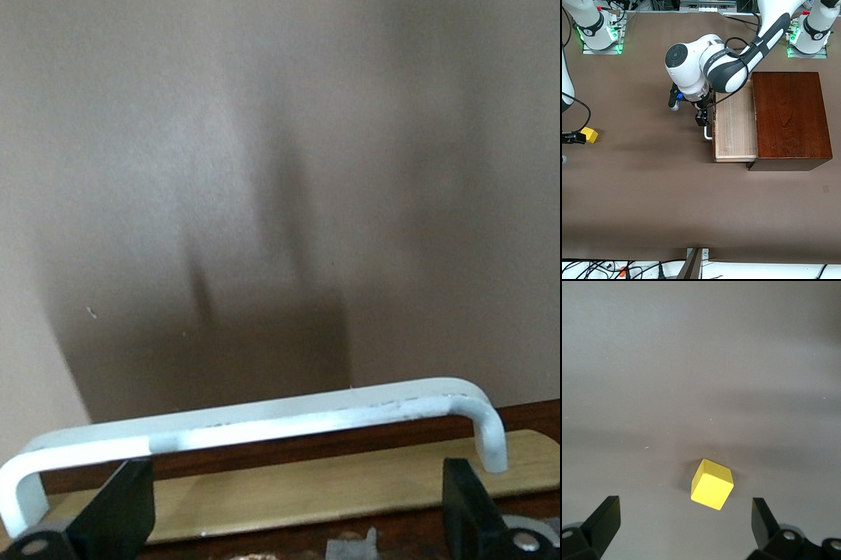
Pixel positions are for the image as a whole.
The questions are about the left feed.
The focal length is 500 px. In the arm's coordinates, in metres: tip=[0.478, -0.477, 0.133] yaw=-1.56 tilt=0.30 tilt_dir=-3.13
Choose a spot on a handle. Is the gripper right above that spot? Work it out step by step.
Handle: at (250, 422)
Spot straight below the gripper: (310, 303)
Error right in the picture ≈ -0.015 m
Error up in the picture ≈ 0.019 m, ignoring height (the point only appears below the landing spot because of the viewpoint)
Picture right, in the arm's axes = (cos(yaw), sin(yaw)) = (cos(-1.56), sin(-1.56)) = (0.011, -1.000)
Picture up, in the arm's axes = (-sin(yaw), cos(yaw)) = (1.000, 0.011)
Move = error right × picture right + error up × picture up = -0.015 × (0.011, -1.000) + 0.019 × (1.000, 0.011) = (0.019, 0.015) m
New position = tip + move = (0.478, -0.477) + (0.019, 0.015) = (0.497, -0.462) m
Distance to move = √(0.019² + 0.015²) = 0.024 m
Lined up (within 0.02 m)? 0.024 ≥ 0.02, so no
